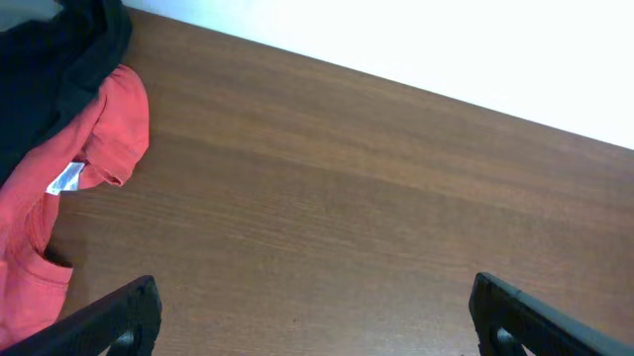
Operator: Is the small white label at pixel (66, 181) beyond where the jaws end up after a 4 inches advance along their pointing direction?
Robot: yes
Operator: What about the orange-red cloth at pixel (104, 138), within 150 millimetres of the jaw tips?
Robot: no
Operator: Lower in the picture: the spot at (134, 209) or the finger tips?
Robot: the finger tips
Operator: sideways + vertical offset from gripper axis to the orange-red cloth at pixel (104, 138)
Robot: left by 8.2 inches / down by 1.2 inches
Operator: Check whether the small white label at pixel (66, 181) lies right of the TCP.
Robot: no
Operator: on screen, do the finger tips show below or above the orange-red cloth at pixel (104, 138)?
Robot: below
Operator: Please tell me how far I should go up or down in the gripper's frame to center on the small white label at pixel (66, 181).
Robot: down by 2.7 inches
